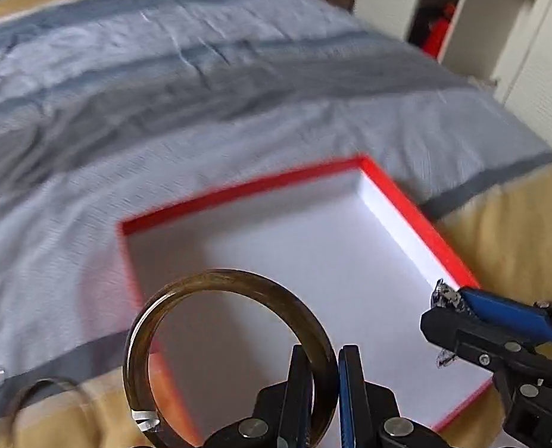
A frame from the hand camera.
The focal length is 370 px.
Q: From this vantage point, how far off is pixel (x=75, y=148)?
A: 34.2 centimeters.
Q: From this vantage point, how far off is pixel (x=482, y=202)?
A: 33.2 centimeters.
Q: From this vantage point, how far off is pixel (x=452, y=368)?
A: 22.3 centimeters.
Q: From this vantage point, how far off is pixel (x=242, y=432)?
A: 7.0 centimeters.
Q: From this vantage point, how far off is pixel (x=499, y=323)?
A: 14.7 centimeters.
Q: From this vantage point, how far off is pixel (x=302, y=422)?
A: 7.4 centimeters.
